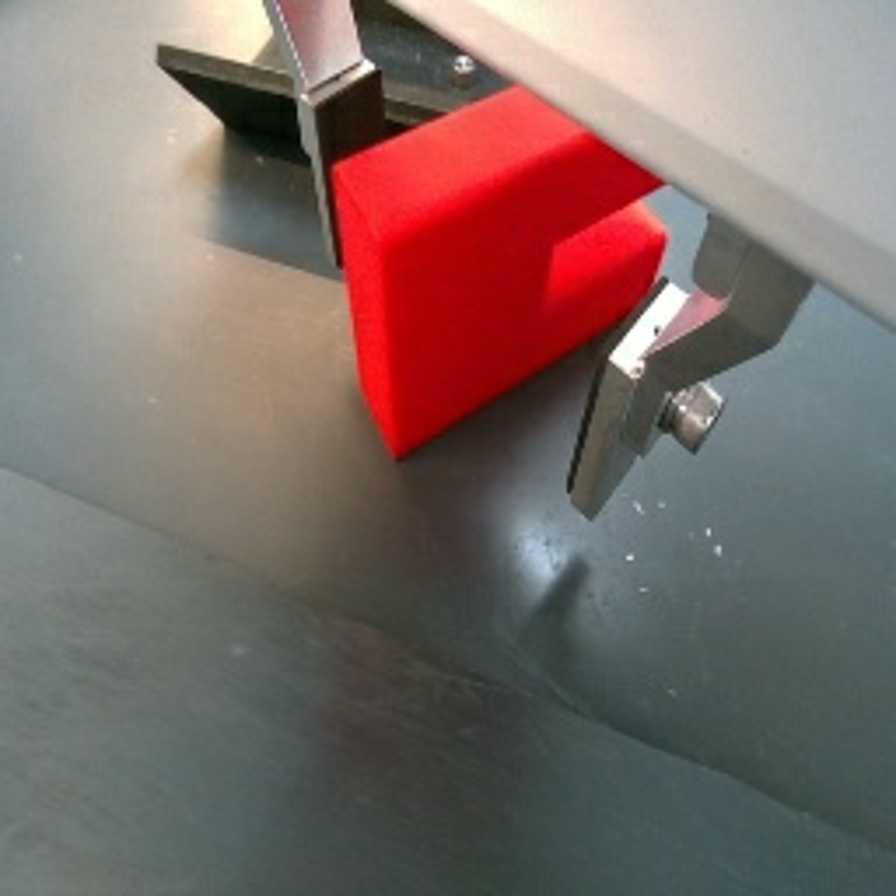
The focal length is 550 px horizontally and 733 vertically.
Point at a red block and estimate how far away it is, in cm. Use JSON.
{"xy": [491, 239], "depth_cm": 12.7}
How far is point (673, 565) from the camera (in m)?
0.150
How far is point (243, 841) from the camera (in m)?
0.077
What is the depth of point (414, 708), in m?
0.110
